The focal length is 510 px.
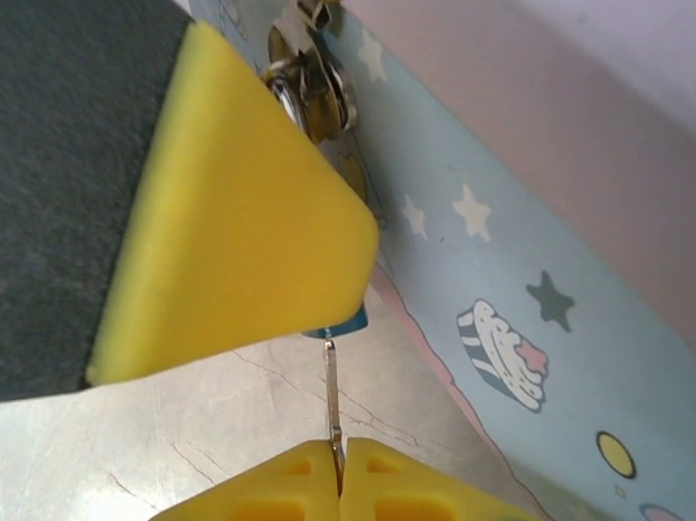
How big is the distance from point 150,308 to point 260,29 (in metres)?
0.071

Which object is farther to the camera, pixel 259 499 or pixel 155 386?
pixel 155 386

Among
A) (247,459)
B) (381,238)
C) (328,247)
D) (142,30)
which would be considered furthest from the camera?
(247,459)

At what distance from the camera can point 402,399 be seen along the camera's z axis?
0.135 meters

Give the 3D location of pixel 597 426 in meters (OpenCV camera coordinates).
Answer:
(0.031, 0.021, 0.063)

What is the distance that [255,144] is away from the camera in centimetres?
4.8

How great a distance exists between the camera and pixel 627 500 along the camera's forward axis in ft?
0.217

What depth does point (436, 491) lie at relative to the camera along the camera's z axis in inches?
2.80

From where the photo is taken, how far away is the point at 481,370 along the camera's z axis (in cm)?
8.2

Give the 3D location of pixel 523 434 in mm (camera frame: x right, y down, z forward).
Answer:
(28, 28, 81)

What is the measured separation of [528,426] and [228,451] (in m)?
0.092

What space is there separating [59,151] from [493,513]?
0.064 metres

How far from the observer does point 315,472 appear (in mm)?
77

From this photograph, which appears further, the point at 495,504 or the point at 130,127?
the point at 495,504

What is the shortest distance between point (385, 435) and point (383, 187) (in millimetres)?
77

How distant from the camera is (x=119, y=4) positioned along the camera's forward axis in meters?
0.040

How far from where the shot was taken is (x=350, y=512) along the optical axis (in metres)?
0.066
